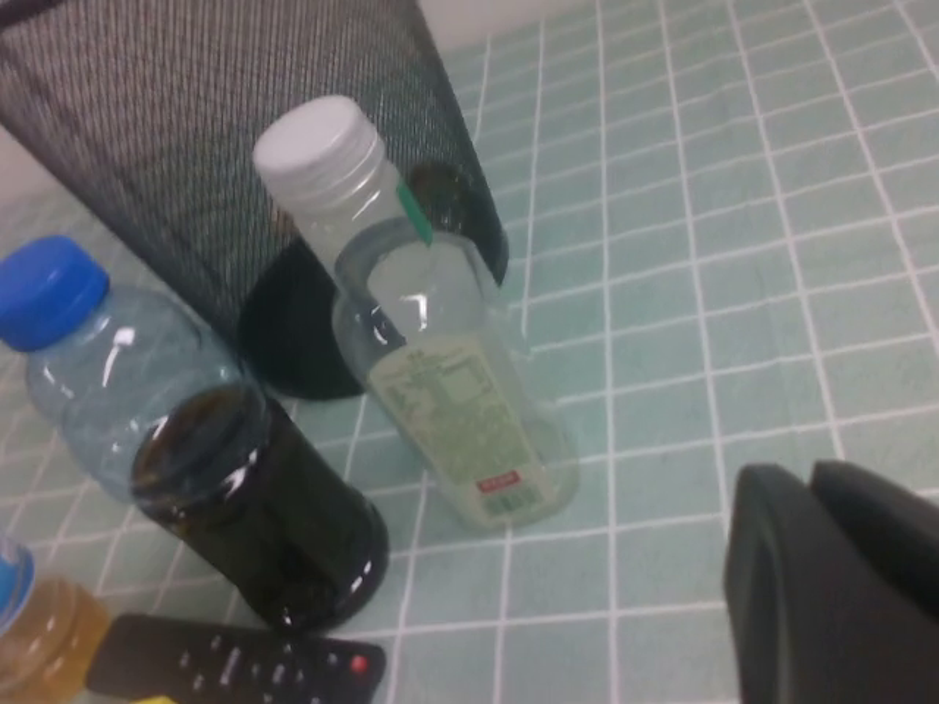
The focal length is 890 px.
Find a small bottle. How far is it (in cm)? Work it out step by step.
Position in the image: (426, 336)
Edges: (341, 351), (492, 277)
Span in the image = sqrt((492 - 341)^2 + (351 - 277)^2) = 168 px
Real span ≈ 6.3 cm
Distance from the camera = focal length * real span / span in the image = 890 * 6.3 / 168 = 33.4 cm
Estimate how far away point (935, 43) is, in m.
0.511
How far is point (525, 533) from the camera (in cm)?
39.9
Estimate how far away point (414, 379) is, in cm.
32.5
